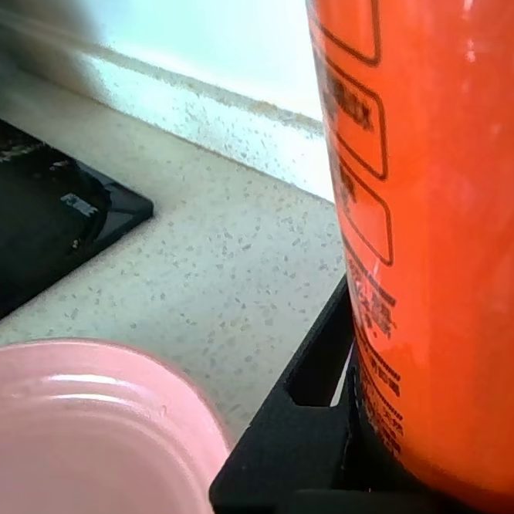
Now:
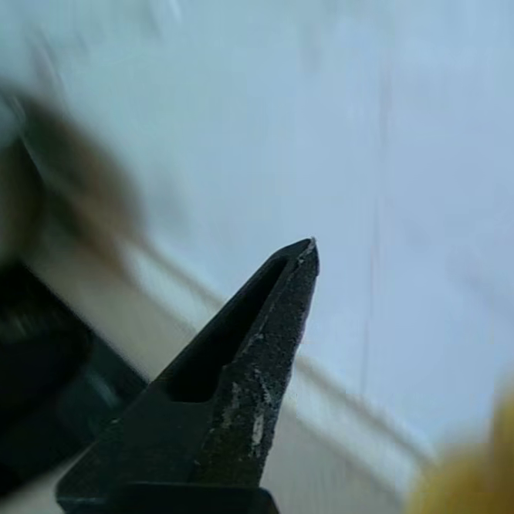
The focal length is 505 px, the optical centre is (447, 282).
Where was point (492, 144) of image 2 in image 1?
out of view
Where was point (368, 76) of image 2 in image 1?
out of view
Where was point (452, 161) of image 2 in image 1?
out of view
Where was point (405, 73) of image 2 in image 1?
out of view
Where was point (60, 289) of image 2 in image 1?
[21, 120]
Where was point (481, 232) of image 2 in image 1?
out of view
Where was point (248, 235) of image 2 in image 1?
out of view
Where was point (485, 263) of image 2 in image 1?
out of view
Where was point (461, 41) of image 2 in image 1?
out of view
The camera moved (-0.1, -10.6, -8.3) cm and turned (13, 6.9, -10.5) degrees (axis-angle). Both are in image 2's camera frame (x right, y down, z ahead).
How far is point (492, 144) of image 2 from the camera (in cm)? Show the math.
In image 1: out of view, so can't triangulate
Estimated depth: about 18.5 cm
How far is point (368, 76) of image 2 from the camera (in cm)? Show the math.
In image 1: out of view, so can't triangulate
Estimated depth: about 20.2 cm
